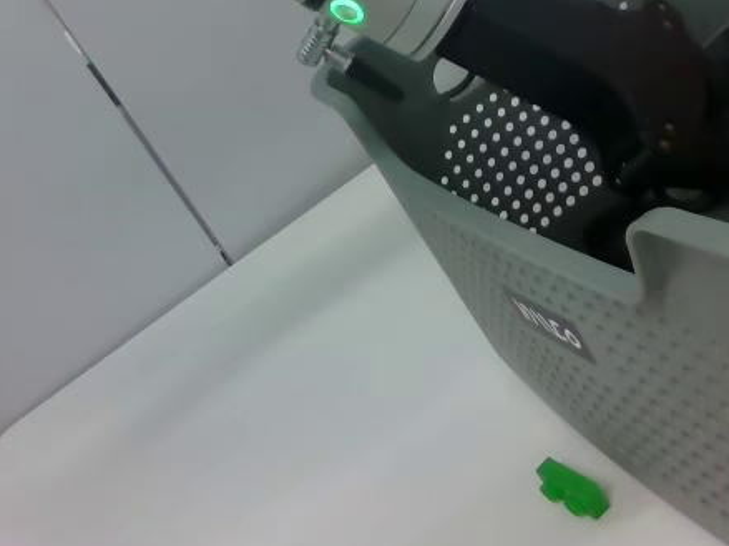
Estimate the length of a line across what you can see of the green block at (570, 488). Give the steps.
True size ≈ 3.5 cm
Opposite edges: (537, 469), (607, 510)
Size in the image = √((607 - 537)² + (510 - 469)²) = 81 px
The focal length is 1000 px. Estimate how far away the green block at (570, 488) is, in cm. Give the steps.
Distance = focal length · true size / size in the image = 1000 · 3.5 / 81 = 43.2 cm
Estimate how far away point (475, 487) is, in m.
0.492
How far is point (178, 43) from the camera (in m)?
0.801
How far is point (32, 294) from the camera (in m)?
0.806
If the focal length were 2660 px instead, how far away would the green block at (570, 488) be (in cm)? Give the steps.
Distance = focal length · true size / size in the image = 2660 · 3.5 / 81 = 114.9 cm
